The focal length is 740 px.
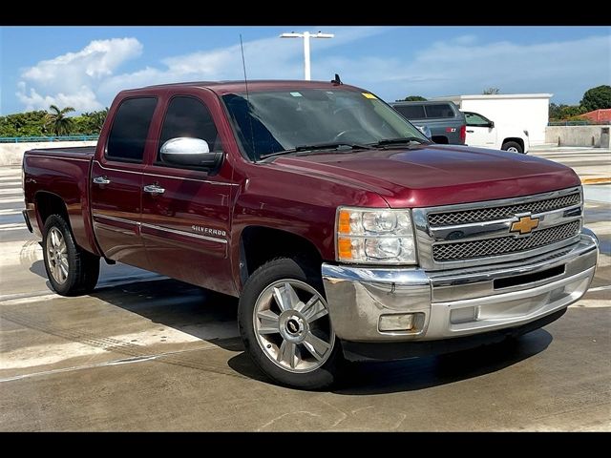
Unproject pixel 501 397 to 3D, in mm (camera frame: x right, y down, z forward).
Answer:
(1126, 967, 4242)

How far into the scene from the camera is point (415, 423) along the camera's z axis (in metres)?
3.91

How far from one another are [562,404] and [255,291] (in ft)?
6.24

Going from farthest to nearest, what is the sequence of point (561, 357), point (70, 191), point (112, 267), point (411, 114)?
point (411, 114), point (112, 267), point (70, 191), point (561, 357)

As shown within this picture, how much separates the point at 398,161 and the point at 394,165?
0.43 feet

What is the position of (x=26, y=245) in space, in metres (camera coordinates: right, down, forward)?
(-4.02, 0.24, 10.64)

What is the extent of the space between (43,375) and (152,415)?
123 centimetres

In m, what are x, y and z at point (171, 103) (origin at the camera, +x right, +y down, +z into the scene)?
(-1.06, -0.99, 5.83)

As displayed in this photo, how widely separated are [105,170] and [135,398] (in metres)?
2.49

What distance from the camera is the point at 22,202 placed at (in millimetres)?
17094

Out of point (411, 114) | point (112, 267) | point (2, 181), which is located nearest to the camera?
point (112, 267)

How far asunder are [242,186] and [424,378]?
5.52ft

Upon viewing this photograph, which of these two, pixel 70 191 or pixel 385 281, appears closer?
pixel 385 281

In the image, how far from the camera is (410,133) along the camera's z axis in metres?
5.88

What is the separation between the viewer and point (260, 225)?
15.1 feet

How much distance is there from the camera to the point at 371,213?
4000mm

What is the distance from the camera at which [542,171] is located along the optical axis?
15.0 ft

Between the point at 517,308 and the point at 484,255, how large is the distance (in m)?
0.38

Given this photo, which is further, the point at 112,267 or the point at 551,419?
the point at 112,267

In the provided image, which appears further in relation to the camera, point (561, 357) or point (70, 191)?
point (70, 191)

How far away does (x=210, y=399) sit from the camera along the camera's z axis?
4375mm

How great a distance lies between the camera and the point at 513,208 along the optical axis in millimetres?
4281

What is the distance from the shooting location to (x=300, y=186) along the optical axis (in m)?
4.38
